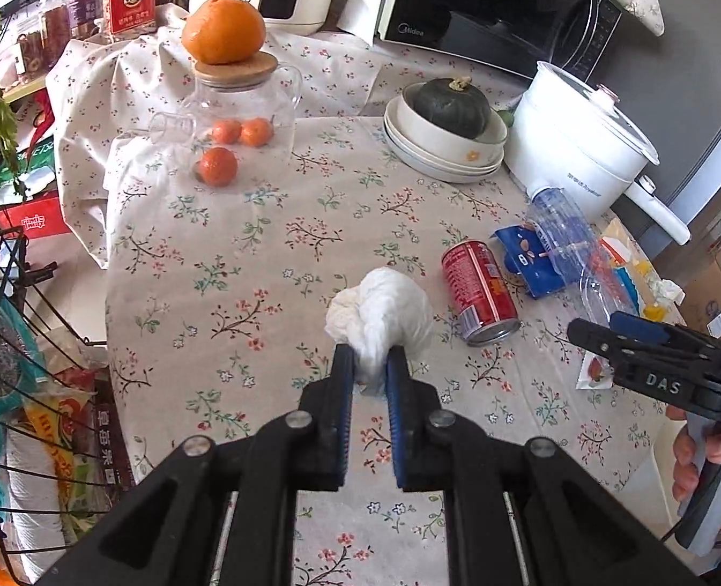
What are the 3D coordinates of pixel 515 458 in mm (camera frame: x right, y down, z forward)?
(36, 40, 65)

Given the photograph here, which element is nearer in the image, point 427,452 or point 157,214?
point 427,452

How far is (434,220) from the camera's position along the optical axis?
35.9 cm

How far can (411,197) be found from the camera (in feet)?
1.213

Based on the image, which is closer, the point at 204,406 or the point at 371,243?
the point at 204,406

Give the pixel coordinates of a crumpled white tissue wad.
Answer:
[383,314]

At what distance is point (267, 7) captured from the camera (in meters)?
0.326

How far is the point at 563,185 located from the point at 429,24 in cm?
29.8

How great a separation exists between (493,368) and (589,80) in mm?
629

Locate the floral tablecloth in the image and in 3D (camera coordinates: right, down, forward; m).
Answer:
(254, 279), at (-0.090, -0.011, 0.270)

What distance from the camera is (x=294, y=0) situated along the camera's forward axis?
33.1 centimetres

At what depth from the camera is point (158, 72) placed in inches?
12.75

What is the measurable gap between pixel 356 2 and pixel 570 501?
0.598 meters

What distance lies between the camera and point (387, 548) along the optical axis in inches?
7.07

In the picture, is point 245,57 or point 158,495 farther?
point 245,57

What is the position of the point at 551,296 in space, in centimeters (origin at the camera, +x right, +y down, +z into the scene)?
(22.1, 0.7, 33.7)

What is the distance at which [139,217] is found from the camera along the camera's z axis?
271 millimetres

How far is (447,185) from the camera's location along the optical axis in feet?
1.295

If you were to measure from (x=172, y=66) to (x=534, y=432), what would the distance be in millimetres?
621
